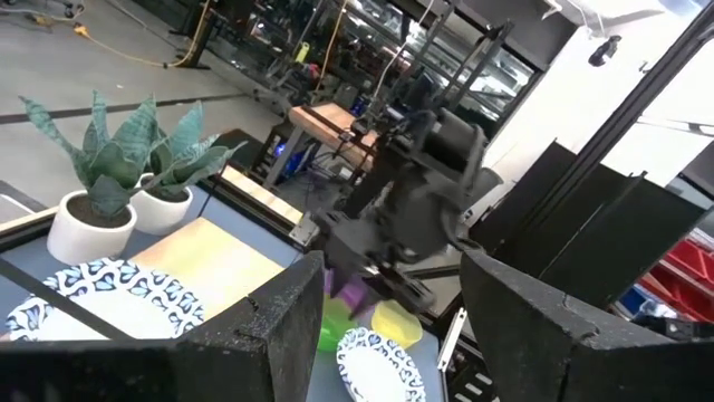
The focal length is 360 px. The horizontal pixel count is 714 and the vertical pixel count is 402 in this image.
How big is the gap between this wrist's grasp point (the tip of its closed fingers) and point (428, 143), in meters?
0.326

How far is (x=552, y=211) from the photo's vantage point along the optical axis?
0.846 meters

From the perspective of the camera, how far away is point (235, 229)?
2.654 ft

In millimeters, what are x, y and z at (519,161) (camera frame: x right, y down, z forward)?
(2129, -581, 4817)

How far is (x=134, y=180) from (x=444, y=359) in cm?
71.5

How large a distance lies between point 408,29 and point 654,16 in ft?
8.297

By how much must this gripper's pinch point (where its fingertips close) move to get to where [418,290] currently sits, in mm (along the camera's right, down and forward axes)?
(61, 85, 326)

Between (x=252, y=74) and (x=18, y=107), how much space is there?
8.259 ft

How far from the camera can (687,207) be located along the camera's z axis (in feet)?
7.986

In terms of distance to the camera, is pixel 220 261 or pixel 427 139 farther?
pixel 220 261

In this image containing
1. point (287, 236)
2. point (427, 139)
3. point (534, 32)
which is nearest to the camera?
point (427, 139)

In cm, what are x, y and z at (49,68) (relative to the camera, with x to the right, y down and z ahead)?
(-223.8, -98.1, 257.6)

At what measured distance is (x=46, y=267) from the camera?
48.9 centimetres

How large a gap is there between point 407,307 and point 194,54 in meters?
4.355

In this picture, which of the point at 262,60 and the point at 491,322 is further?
the point at 262,60

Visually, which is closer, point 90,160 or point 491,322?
point 491,322

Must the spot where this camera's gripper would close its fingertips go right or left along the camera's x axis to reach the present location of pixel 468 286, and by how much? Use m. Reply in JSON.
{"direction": "right", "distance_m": 0.019}

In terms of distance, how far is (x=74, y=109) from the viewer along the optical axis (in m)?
2.325

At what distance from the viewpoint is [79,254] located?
19.89 inches

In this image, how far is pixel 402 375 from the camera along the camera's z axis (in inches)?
26.75

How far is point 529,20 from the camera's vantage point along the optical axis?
15.870 feet

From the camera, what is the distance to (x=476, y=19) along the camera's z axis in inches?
193.43

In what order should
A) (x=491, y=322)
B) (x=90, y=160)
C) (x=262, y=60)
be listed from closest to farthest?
(x=491, y=322) < (x=90, y=160) < (x=262, y=60)

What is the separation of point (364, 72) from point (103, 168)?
172.51 inches

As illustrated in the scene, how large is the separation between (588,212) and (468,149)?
3.264 metres

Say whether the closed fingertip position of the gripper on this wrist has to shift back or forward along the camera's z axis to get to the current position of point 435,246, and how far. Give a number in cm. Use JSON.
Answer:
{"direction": "forward", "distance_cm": 26.4}

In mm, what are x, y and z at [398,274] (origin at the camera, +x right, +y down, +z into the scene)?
(47, 85, 445)
